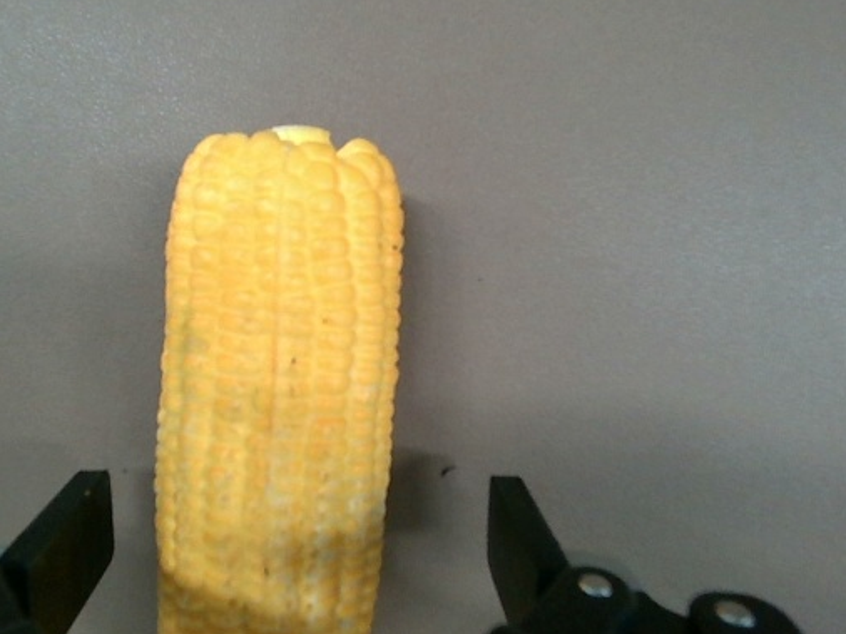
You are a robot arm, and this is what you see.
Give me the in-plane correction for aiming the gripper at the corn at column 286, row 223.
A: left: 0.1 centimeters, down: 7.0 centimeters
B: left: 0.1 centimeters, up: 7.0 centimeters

B

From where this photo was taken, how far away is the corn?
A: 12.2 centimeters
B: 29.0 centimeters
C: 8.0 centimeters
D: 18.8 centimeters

A

